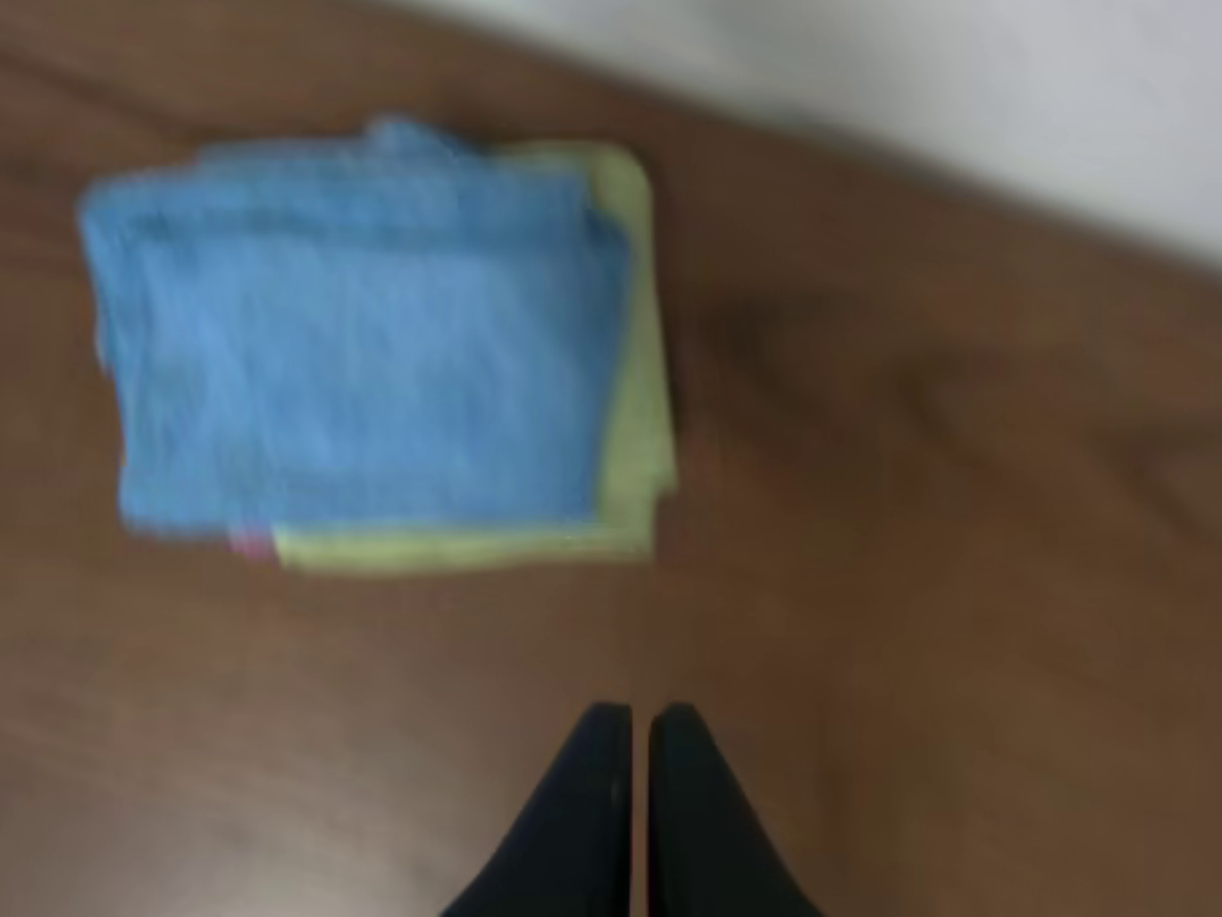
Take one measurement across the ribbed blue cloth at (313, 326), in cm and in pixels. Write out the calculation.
Real size ≈ 17.5 cm
Edge pixels: (100, 332), (622, 319)
Size in the image = √((622 − 100)² + (332 − 319)²) = 522 px
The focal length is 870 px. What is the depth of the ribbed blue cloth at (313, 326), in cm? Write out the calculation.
Distance = focal length × real size / size in the image = 870 × 17.5 / 522 = 29.2 cm
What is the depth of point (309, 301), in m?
0.284
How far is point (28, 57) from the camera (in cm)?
37.1
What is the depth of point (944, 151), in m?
0.426
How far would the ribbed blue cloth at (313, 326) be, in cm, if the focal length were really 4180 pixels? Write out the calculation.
Distance = focal length × real size / size in the image = 4180 × 17.5 / 522 = 140.1 cm
